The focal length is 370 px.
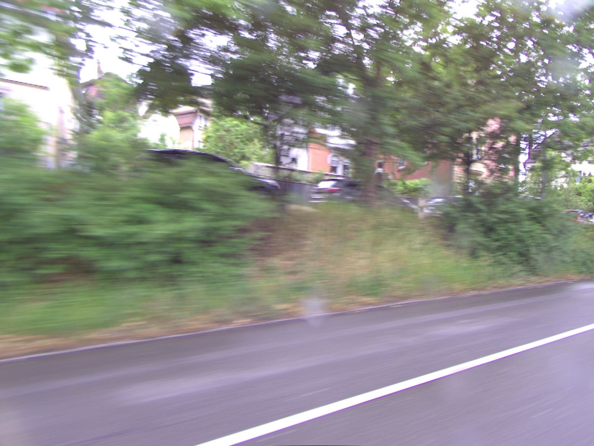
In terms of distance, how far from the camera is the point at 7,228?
5318mm

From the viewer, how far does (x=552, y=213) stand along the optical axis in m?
12.2

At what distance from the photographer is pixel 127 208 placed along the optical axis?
692 centimetres

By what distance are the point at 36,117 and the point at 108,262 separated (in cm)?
1540

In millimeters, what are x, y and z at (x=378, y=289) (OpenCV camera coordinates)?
(1789, 1395, 7835)

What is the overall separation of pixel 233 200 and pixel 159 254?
5.64 feet

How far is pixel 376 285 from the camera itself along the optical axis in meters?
7.93

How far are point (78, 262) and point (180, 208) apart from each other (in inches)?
75.8

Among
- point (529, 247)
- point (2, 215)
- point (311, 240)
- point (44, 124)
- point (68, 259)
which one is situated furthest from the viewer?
point (44, 124)

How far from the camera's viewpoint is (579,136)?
12.2 m

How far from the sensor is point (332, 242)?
8787mm

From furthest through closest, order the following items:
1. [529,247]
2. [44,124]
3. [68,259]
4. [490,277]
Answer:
[44,124] > [529,247] > [490,277] > [68,259]

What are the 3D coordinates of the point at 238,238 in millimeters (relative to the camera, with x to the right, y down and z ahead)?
(-1308, 344, 8285)

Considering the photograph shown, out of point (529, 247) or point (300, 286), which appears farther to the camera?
point (529, 247)

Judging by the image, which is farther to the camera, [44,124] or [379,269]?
[44,124]

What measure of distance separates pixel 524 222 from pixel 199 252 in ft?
30.8

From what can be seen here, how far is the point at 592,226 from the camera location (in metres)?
16.6

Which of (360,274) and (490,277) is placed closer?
(360,274)

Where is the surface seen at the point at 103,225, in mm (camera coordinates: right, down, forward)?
(-3191, 48, 6286)

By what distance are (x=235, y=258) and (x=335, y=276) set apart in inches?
83.5

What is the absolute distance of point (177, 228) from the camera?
20.1 feet

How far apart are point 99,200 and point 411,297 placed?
653 cm

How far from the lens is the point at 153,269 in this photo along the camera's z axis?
6522 mm
